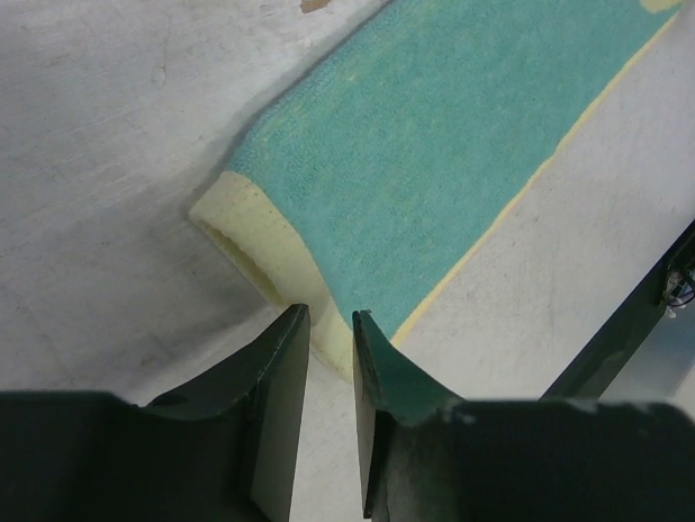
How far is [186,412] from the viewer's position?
6.4 cm

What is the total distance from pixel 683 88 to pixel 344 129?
1.170 ft

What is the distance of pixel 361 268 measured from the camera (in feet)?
0.582

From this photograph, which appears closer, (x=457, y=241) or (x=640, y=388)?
(x=457, y=241)

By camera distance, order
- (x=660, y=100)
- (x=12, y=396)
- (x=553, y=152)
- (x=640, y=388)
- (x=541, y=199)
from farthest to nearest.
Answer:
1. (x=640, y=388)
2. (x=660, y=100)
3. (x=541, y=199)
4. (x=553, y=152)
5. (x=12, y=396)

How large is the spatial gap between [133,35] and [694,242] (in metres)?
0.637

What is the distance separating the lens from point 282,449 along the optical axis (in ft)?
0.305

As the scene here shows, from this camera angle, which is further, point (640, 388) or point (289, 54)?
point (640, 388)

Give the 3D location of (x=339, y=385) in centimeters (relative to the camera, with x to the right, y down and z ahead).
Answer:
(-0.4, 5.8, 20.4)

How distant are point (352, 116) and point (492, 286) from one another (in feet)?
0.514

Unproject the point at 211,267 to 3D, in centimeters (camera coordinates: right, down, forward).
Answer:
(-4.4, 0.2, 14.3)

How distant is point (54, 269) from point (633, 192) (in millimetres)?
408

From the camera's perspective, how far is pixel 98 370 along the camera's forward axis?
0.426ft

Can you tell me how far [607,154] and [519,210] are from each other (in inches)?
4.26

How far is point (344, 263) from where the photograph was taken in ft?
0.560

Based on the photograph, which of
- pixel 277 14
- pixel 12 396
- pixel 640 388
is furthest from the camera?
pixel 640 388

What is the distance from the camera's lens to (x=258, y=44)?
0.422 feet

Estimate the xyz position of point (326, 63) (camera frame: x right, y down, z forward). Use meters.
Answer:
(-0.007, -0.063, 0.142)

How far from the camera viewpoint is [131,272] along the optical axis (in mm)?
127

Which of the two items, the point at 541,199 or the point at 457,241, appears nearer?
the point at 457,241

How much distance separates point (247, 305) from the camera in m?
0.157

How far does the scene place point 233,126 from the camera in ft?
0.433

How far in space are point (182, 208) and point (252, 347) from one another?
5.2cm
